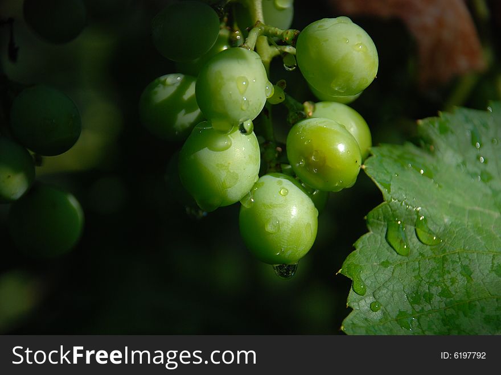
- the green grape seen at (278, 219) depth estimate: 15 centimetres
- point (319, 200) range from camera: 16 centimetres
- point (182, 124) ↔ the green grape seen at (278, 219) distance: 3 centimetres
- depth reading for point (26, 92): 16 centimetres
